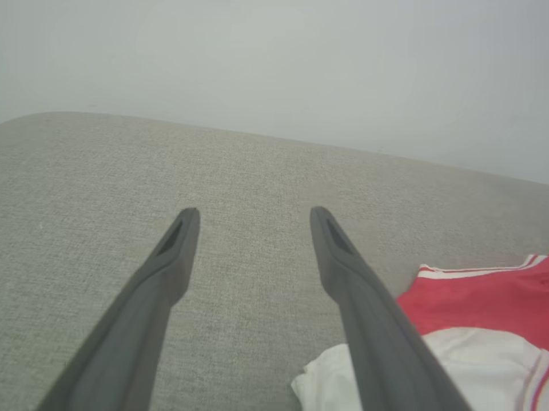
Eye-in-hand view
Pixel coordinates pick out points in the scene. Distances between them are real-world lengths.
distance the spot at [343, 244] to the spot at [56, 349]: 0.18 m
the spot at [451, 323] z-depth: 0.21 m
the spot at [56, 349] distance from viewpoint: 0.15 m
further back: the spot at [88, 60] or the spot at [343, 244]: the spot at [88, 60]
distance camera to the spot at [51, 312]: 0.17 m
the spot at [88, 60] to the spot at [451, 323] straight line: 0.68 m
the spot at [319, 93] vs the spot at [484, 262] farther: the spot at [319, 93]
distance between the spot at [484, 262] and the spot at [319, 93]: 0.41 m
